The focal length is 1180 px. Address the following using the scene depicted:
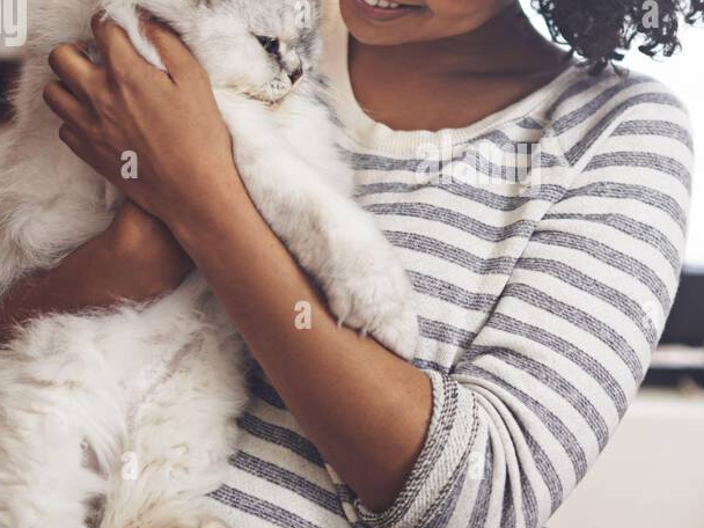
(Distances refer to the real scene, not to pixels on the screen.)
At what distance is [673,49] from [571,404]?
0.28 m

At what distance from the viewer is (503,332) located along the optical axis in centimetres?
68

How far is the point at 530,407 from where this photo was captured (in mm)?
654

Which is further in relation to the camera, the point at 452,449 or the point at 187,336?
the point at 187,336

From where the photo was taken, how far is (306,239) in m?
0.72

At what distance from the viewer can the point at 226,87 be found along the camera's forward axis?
31.9 inches

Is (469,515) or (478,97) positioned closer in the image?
(469,515)

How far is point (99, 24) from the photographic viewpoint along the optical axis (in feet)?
2.41

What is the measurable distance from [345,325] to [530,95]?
0.22 m

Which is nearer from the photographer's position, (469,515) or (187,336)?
(469,515)

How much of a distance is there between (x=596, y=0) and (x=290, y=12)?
0.71 ft

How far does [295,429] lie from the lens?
74cm

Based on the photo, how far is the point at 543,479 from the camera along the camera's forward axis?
0.65m

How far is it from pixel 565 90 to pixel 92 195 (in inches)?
13.0

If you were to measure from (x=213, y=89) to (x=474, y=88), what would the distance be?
18 cm

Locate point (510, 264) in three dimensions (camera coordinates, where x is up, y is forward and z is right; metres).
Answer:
(0.00, 0.72, 0.10)

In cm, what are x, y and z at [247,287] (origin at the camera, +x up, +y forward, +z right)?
(-1, 67, -6)

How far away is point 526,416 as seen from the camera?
652 mm

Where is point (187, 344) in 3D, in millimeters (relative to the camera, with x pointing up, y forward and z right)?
(-53, 796, -108)

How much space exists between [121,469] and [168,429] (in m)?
0.04

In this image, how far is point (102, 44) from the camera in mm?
719
